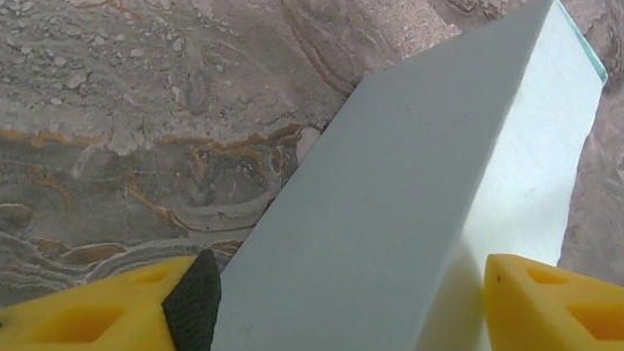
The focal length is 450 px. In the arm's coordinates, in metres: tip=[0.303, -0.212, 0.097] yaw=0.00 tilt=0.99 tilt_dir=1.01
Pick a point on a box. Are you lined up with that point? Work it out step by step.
Box: at (425, 203)
Going straight down, the gripper lands at: (193, 274)
Offset right in the image: about 0.023 m
Offset up in the image: about 0.017 m
Image right, in the arm's axes = (cos(yaw), sin(yaw)) = (cos(0.00), sin(0.00)) = (1.000, 0.000)
Image up, in the arm's axes = (-sin(yaw), cos(yaw)) = (0.000, 1.000)
Move = offset right * image right + offset up * image up = 0.023 * (1.000, 0.000) + 0.017 * (0.000, 1.000) = (0.023, 0.017) m
Target = tip + move = (0.303, -0.212) + (0.023, 0.017) = (0.326, -0.195) m
Length of the move = sqrt(0.023^2 + 0.017^2) = 0.029 m
Lined up (within 0.02 m)? 0.029 >= 0.02, so no
